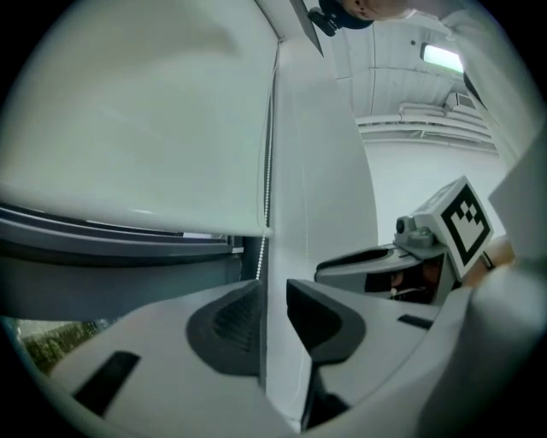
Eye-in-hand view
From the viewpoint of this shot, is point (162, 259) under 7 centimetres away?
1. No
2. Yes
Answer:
1. No
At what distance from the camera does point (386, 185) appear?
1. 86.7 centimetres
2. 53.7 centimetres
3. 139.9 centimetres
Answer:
3. 139.9 centimetres
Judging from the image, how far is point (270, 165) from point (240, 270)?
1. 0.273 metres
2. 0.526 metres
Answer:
1. 0.273 metres
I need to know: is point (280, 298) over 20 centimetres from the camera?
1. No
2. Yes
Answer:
2. Yes
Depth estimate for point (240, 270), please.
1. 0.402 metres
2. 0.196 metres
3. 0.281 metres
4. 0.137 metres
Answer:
3. 0.281 metres
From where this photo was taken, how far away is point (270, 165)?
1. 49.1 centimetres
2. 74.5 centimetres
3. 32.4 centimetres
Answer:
3. 32.4 centimetres
